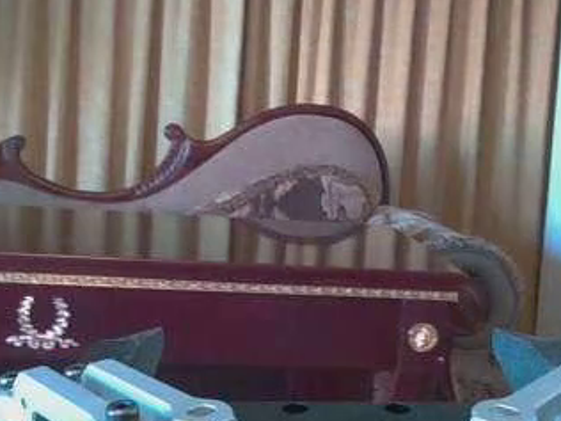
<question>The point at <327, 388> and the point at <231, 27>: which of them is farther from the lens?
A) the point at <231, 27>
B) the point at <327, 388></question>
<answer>A</answer>
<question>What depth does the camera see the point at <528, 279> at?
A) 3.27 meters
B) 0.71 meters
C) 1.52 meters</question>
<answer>A</answer>
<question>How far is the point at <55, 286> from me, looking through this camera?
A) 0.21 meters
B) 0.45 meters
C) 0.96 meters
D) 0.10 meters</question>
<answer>C</answer>
